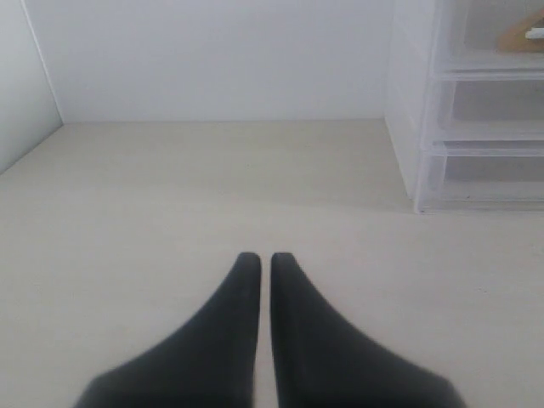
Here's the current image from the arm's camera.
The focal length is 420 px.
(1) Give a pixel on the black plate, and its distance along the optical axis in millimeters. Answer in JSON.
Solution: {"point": null, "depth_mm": null}
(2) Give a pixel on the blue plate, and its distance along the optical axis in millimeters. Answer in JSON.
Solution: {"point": null, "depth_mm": null}
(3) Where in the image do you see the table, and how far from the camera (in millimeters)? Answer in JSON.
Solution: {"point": [171, 195], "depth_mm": 497}
